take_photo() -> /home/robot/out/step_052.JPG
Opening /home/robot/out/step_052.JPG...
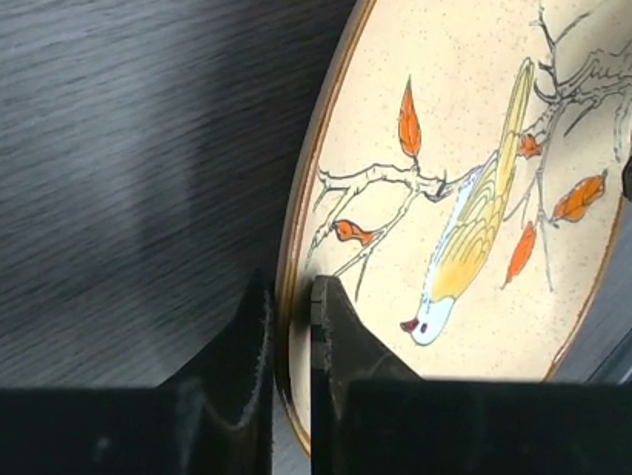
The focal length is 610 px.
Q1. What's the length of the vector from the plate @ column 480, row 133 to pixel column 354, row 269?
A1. 6.7 centimeters

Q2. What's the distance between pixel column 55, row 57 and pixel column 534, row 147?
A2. 16.7 centimeters

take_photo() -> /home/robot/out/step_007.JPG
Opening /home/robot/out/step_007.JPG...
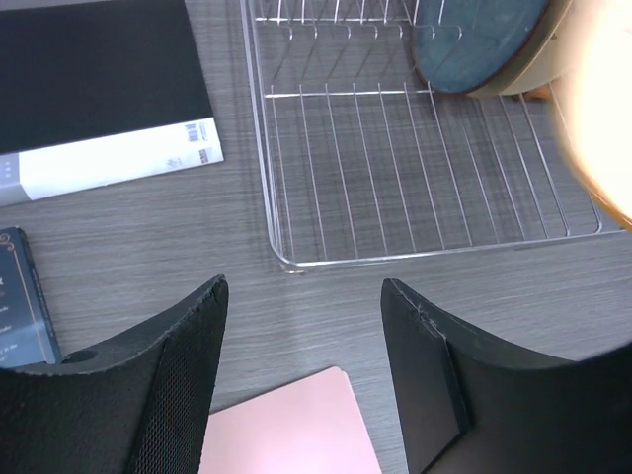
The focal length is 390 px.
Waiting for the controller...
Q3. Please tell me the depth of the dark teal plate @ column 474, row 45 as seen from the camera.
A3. 38.8 centimeters

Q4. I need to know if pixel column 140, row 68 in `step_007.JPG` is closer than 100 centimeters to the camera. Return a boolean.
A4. true

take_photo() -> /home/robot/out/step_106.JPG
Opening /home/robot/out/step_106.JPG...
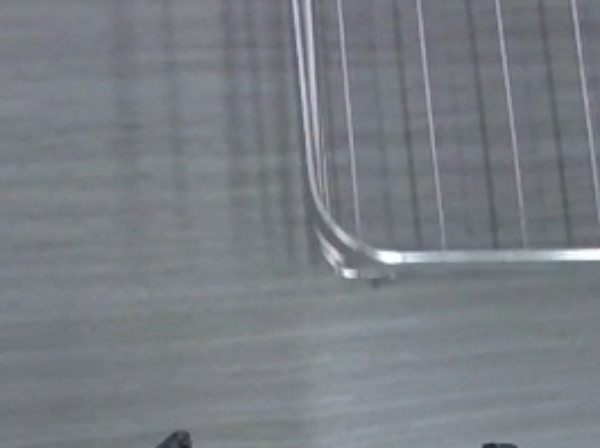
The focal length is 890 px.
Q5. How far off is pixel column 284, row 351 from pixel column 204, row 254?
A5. 4.6 centimeters

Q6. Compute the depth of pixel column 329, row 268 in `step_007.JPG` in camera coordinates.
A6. 38.4 centimeters

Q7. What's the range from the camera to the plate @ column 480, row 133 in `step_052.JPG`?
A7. 19.6 centimeters

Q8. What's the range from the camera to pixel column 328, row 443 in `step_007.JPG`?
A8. 32.7 centimeters

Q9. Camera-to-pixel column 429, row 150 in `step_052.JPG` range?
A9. 18.0 centimeters

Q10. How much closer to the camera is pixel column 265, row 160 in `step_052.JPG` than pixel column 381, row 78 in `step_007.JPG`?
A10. 31.2 centimeters

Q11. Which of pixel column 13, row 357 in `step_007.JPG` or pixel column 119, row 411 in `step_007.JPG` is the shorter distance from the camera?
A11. pixel column 119, row 411 in `step_007.JPG`

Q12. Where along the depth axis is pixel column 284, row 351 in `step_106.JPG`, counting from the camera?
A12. 32.3 centimeters

